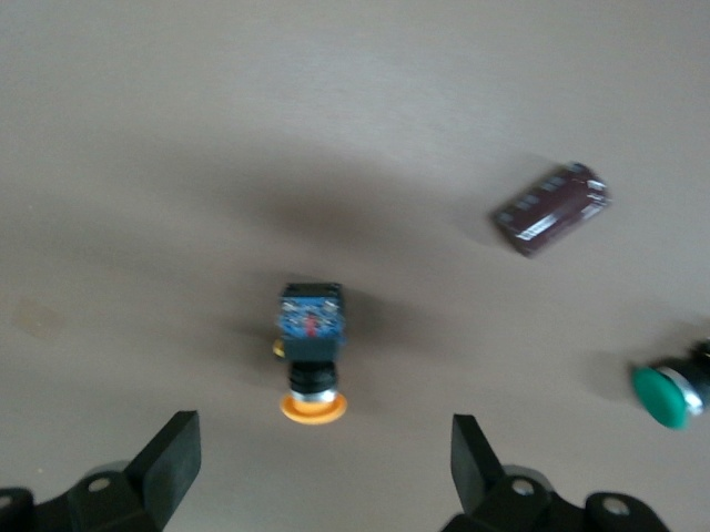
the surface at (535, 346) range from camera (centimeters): 27.3
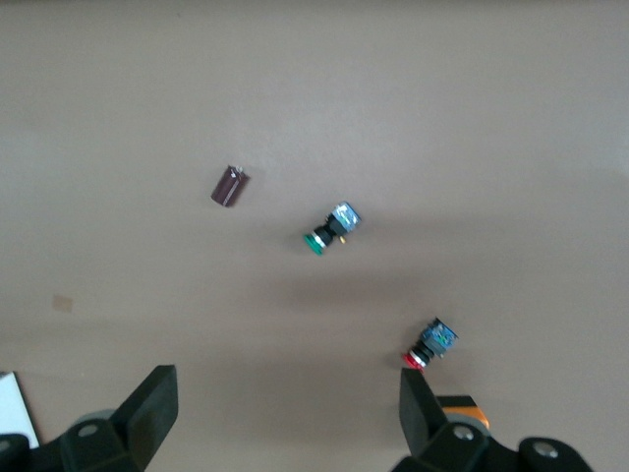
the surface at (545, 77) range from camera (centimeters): 50.3
